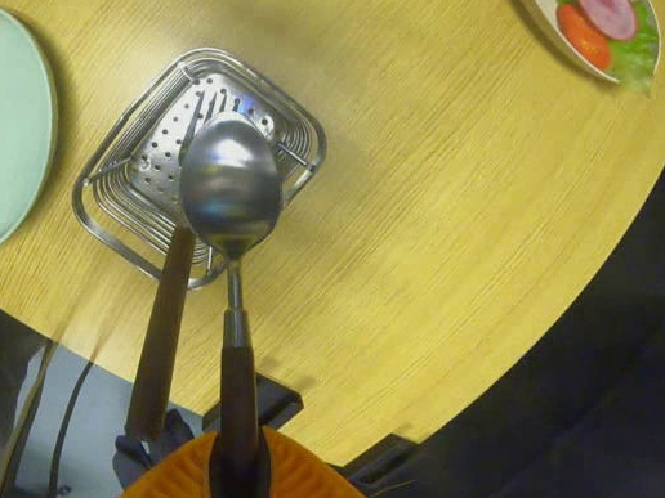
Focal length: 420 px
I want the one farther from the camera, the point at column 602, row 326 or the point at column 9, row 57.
the point at column 602, row 326

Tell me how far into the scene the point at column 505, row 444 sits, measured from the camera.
about 0.473 m

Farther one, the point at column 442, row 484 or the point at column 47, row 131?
the point at column 442, row 484

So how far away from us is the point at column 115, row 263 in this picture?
about 0.273 m

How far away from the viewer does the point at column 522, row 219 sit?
about 0.319 m

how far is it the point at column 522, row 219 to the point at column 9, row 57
about 0.396 m

